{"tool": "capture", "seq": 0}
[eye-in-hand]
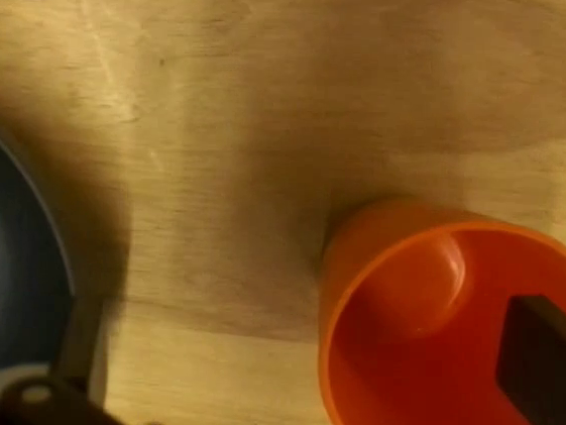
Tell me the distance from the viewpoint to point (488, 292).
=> 28.0 cm
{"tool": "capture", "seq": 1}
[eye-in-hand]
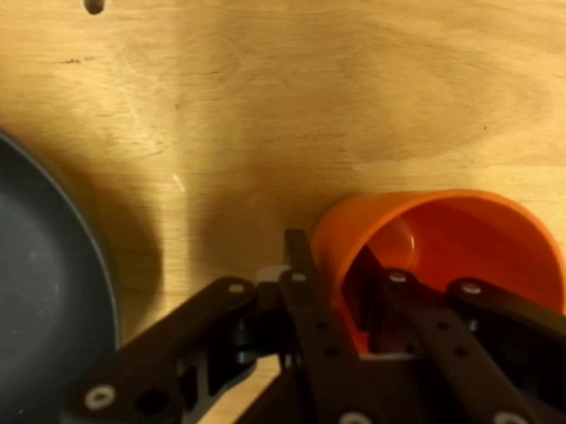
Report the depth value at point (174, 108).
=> 20.3 cm
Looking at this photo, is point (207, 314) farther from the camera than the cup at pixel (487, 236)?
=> Nope
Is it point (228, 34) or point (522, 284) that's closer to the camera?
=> Point (522, 284)
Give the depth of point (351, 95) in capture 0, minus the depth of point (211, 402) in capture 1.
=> 16.7 cm
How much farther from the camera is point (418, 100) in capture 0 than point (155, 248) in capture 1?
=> 6.3 cm
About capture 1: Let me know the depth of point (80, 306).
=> 20.6 cm
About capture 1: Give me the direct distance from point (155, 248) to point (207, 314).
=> 11.6 cm
